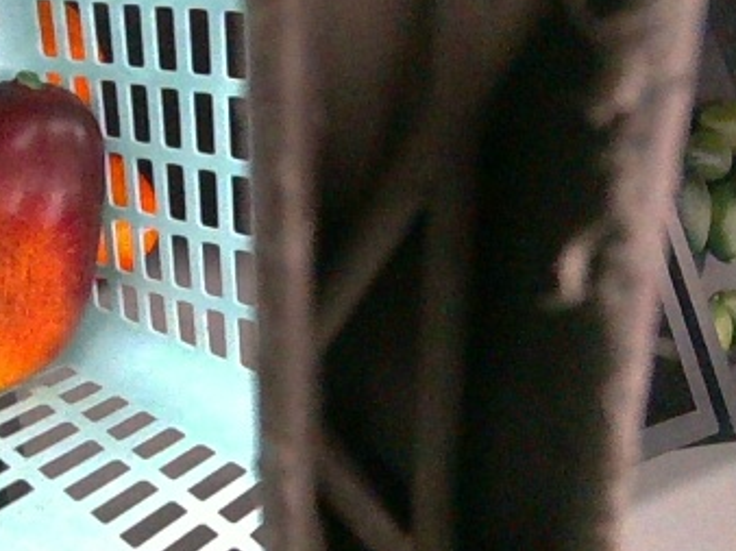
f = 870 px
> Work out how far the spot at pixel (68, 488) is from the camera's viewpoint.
I'd say 10.6 in.
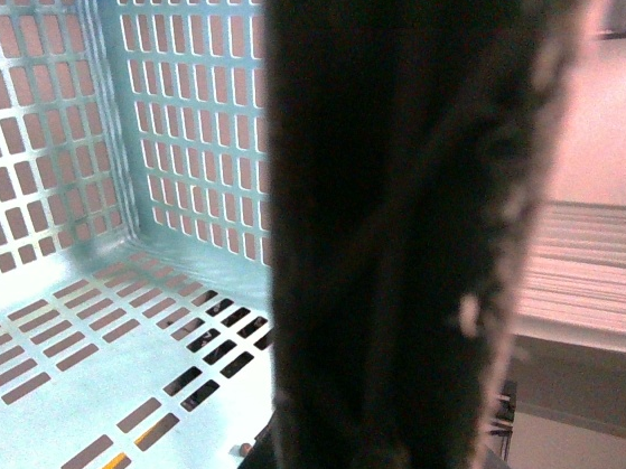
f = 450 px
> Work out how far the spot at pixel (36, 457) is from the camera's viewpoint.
I'd say 8.3 in.
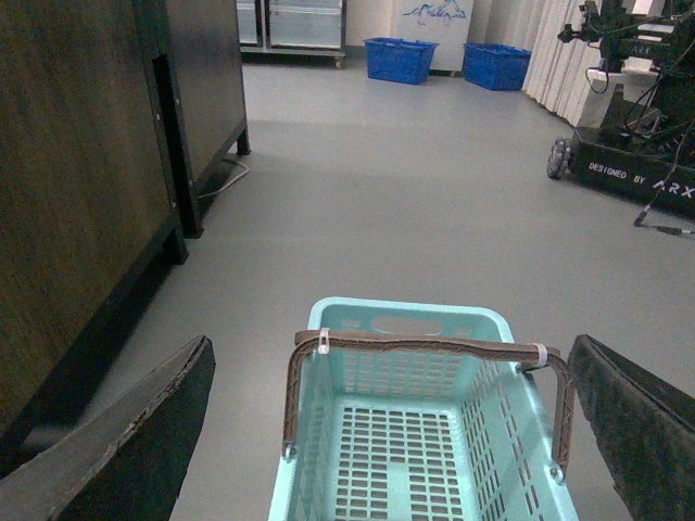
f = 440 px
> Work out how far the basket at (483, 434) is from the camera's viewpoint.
I'd say 24.4 in.
